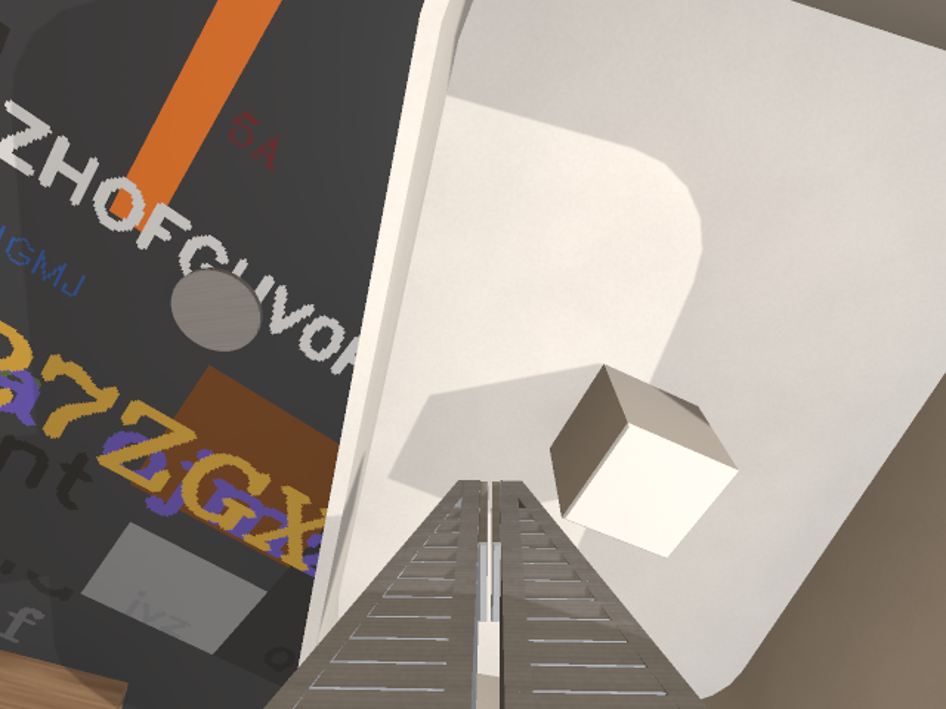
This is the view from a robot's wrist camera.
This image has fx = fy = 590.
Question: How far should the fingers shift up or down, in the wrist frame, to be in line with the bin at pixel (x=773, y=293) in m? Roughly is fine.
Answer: 0.03 metres up

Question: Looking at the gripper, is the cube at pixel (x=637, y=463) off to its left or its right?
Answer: Right

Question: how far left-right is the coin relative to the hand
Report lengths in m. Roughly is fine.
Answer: 0.06 metres left

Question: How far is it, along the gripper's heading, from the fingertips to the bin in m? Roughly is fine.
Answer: 0.04 metres

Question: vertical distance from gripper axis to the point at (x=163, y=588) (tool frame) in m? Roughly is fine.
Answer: 0.06 metres down

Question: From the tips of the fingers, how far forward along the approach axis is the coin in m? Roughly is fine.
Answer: 0.04 metres

